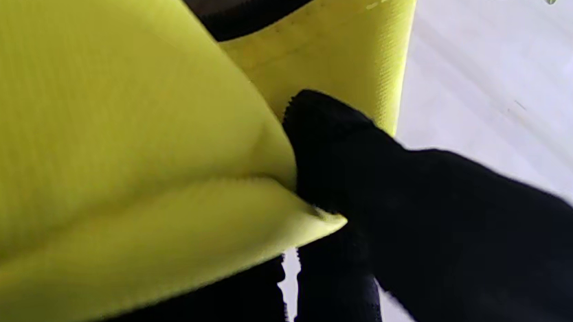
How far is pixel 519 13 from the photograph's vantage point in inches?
27.38

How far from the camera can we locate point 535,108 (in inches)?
25.36

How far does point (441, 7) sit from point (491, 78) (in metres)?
0.151

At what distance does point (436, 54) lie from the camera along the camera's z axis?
0.625 meters

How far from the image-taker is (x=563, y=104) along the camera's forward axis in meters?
0.661

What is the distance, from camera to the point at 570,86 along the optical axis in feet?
2.219

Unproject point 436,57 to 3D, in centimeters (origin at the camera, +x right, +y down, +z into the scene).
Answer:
(24.7, -17.2, 62.4)

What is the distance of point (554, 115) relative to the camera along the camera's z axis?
0.649 m

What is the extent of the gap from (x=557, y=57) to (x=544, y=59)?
0.031 meters

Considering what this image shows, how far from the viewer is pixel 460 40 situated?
646 mm

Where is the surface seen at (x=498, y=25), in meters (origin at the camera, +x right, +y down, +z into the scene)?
(0.378, -0.244, 0.676)

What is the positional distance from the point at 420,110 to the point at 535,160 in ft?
0.686

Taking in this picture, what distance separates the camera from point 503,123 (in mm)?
621

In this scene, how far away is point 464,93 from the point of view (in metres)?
0.619

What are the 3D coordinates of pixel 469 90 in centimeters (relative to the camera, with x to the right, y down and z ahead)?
(29.9, -11.5, 62.2)
